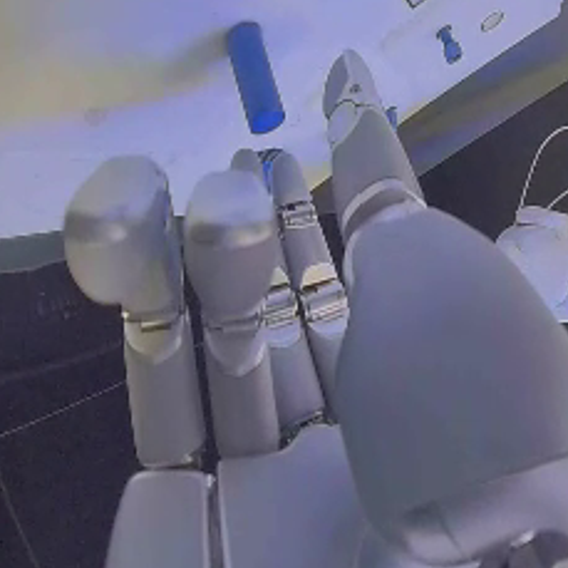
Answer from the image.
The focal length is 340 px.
Please tell me the depth of the small blue peg @ (254, 75) as seen from the camera. Tell me briefly.
=> I'd estimate 13.4 cm.
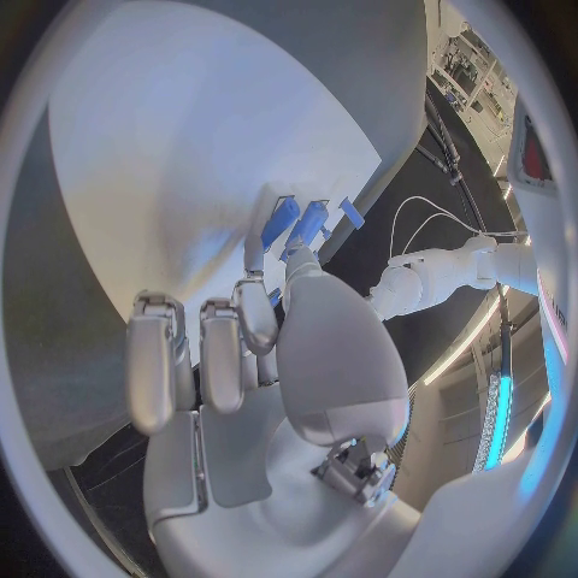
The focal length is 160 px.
Please tell me the depth of the spot at pixel (391, 149) as seen from the camera. Tell me briefly.
=> I'd estimate 24.3 cm.
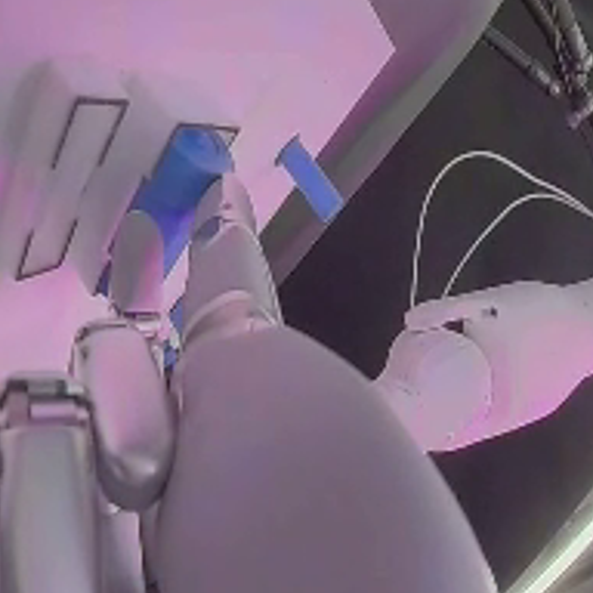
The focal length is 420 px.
Please tell me the depth of the spot at pixel (529, 223) as seen from the camera. Tell me briefly.
=> I'd estimate 69.1 cm.
